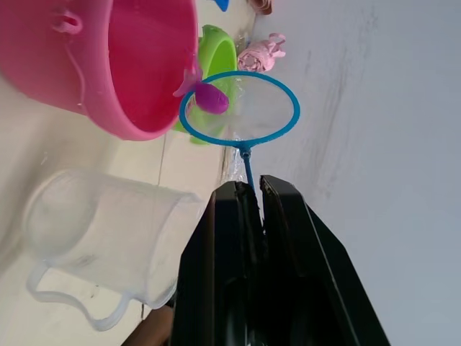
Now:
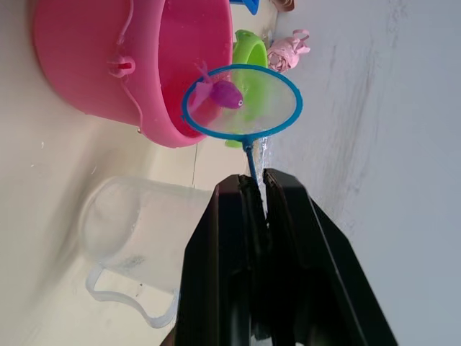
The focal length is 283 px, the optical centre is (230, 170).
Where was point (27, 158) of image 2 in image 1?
out of view
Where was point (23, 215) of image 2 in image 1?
out of view
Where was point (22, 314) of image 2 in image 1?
out of view
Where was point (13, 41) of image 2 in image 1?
out of view
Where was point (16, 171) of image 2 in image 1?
out of view
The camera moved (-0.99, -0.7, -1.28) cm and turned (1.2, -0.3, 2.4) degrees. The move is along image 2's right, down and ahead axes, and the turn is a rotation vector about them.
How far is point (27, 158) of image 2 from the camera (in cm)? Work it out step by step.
In image 1: out of view, so can't triangulate
Estimated depth ~ 17.6 cm
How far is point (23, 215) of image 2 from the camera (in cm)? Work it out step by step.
In image 1: out of view, so can't triangulate
Estimated depth ~ 18.3 cm
